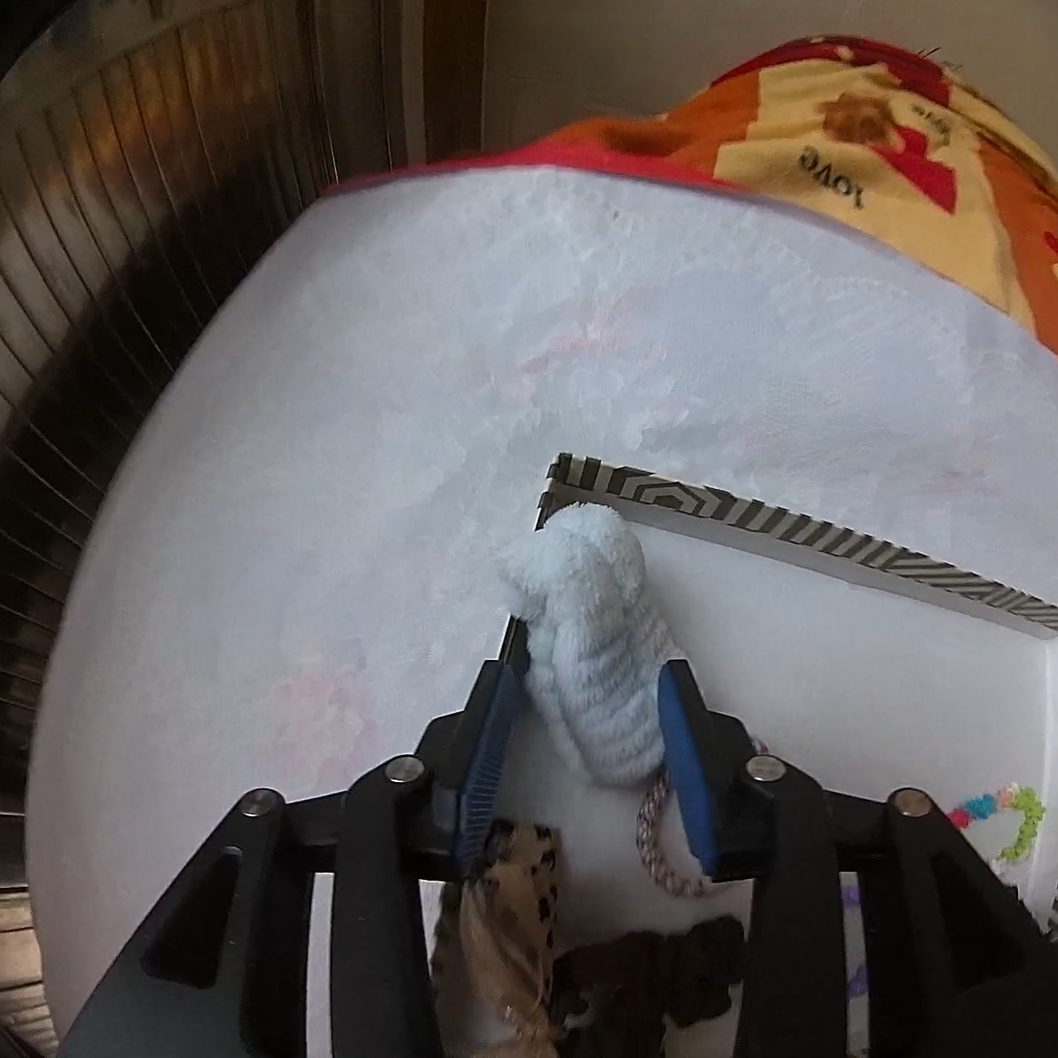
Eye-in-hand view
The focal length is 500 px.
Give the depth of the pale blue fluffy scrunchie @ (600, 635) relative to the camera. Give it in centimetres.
Looks like 13 centimetres.
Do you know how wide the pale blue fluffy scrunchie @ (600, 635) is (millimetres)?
Approximately 46 millimetres.
